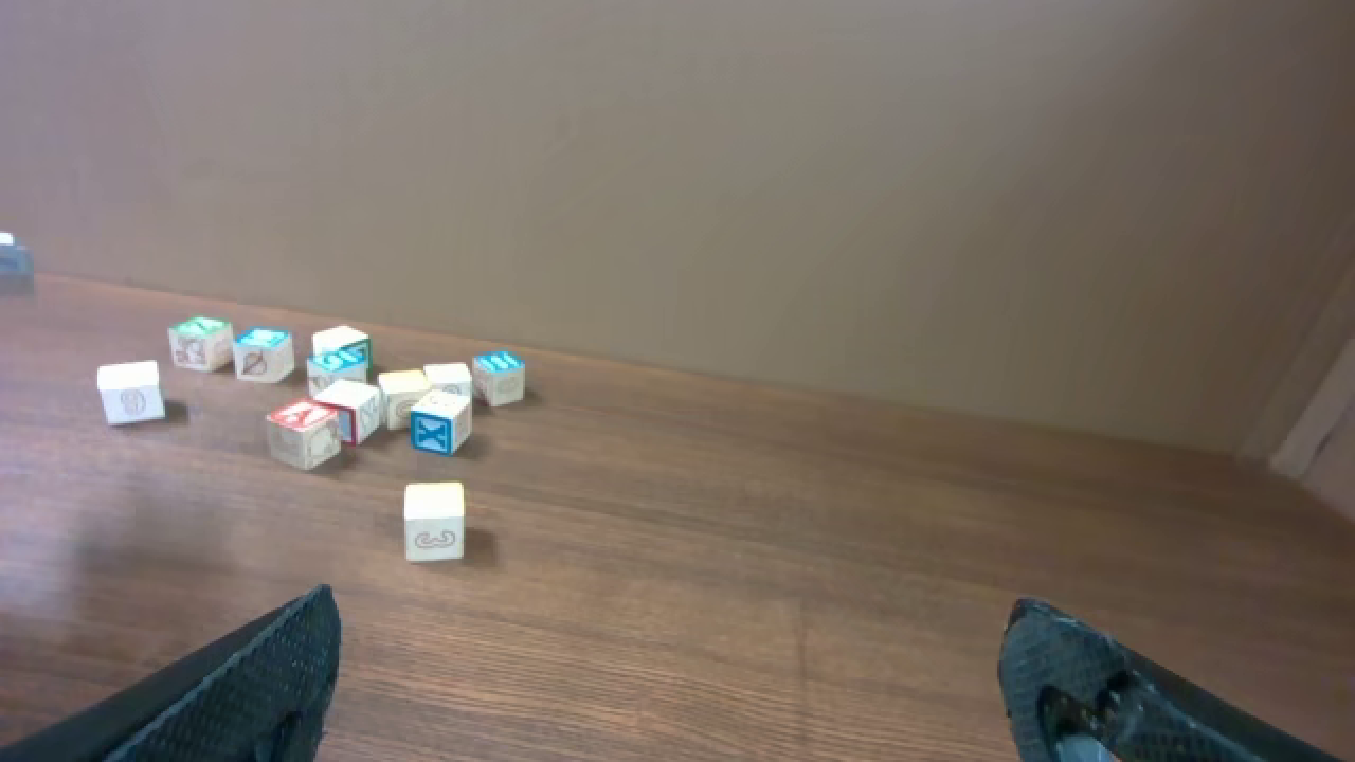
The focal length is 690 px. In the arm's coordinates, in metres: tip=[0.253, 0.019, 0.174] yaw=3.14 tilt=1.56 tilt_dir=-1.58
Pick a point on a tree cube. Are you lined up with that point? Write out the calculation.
Tree cube: at (303, 424)
Going straight down, the gripper lands: below the picture
Error right in the picture ≈ -0.205 m
Error up in the picture ≈ 0.296 m
Picture right, in the arm's axes = (cos(yaw), sin(yaw)) = (cos(3.14), sin(3.14)) = (-1.000, 0.002)
Picture up, in the arm's axes = (-sin(yaw), cos(yaw)) = (-0.002, -1.000)
Move = error right · picture right + error up · picture up = -0.205 · (-1.000, 0.002) + 0.296 · (-0.002, -1.000) = (0.204, -0.296) m
Goal = tip + move = (0.253, 0.019) + (0.204, -0.296) = (0.457, -0.277) m
Distance to move = √(0.204² + (-0.296)²) = 0.359 m
Lined up (within 0.02 m)? 0.359 ≥ 0.02, so no
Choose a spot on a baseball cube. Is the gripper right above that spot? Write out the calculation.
Baseball cube: at (350, 398)
Going straight down, the gripper lands: below the picture
Error right in the picture ≈ -0.192 m
Error up in the picture ≈ 0.330 m
Picture right, in the arm's axes = (cos(yaw), sin(yaw)) = (cos(3.14), sin(3.14)) = (-1.000, 0.002)
Picture up, in the arm's axes = (-sin(yaw), cos(yaw)) = (-0.002, -1.000)
Move = error right · picture right + error up · picture up = -0.192 · (-1.000, 0.002) + 0.330 · (-0.002, -1.000) = (0.191, -0.330) m
Goal = tip + move = (0.253, 0.019) + (0.191, -0.330) = (0.444, -0.311) m
Distance to move = √(0.191² + (-0.330)²) = 0.381 m
Lined up (within 0.02 m)? 0.381 ≥ 0.02, so no
